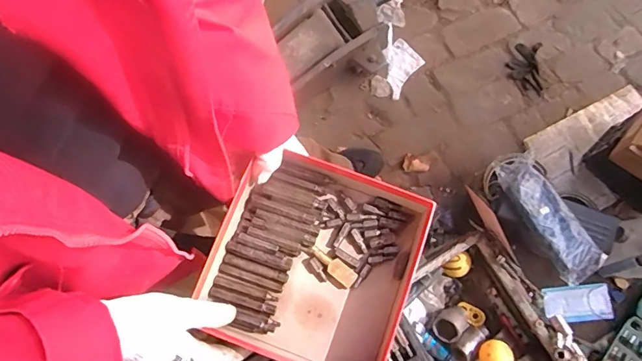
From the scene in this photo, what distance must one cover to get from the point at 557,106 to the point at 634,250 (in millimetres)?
475

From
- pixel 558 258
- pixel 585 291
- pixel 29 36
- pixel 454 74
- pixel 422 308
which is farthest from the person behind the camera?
pixel 454 74

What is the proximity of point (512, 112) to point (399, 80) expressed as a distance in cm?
34.7

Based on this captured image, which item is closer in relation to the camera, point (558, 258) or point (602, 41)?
point (558, 258)

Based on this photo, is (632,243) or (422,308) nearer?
(422,308)

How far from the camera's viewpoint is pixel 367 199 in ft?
1.703

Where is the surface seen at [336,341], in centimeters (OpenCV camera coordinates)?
(1.7, 17.3, 48.5)

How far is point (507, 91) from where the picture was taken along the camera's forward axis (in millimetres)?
1360

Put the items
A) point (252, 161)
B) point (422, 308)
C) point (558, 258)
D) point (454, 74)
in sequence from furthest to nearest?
point (454, 74) > point (558, 258) > point (422, 308) > point (252, 161)

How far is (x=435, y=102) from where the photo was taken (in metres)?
1.363

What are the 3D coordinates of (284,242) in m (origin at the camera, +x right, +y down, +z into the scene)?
(-0.040, 0.068, 0.496)

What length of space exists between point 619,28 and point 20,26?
164.0cm

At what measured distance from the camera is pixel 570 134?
131.8 centimetres

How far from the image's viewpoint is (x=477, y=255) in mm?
612

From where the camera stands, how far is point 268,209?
19.74 inches

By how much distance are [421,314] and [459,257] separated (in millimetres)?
89

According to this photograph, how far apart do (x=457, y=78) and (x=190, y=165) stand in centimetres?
115.0

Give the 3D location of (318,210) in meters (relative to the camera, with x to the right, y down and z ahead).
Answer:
(-0.003, 0.033, 0.501)

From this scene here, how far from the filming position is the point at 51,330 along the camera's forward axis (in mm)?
337

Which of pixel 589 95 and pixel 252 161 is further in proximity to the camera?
pixel 589 95

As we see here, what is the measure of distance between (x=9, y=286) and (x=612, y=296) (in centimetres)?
135.3

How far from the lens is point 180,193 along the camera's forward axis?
420 mm

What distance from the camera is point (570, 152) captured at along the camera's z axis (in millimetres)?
1301
